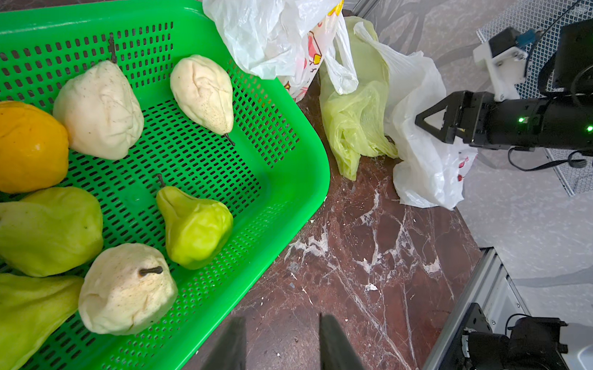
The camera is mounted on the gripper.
Let me know whether the basket at (317, 178) is farther from the camera than 44 centimeters. Return a boolean.
Answer: false
Pixel (459, 77) is how far from the camera (centimetres)?
Answer: 64.6 centimeters
Could you work out the distance between pixel (240, 140) and the basket at (317, 178) (centimetres)?
Answer: 13.0 centimeters
Please tell me the depth of pixel (398, 358) as seen from the camera. Answer in centimetres.
Answer: 39.1 centimeters
What is the distance between the camera and pixel (447, 216) (centimetres)?
Answer: 62.1 centimeters
So how far away from us is pixel (122, 297) in this picture (centimetres)?
Answer: 16.3 centimeters
Who is nearer to the camera, pixel (553, 212) or pixel (309, 257)?
Answer: pixel (309, 257)
what depth is pixel (240, 140) at
Answer in centimetres.
Answer: 35.0 centimeters
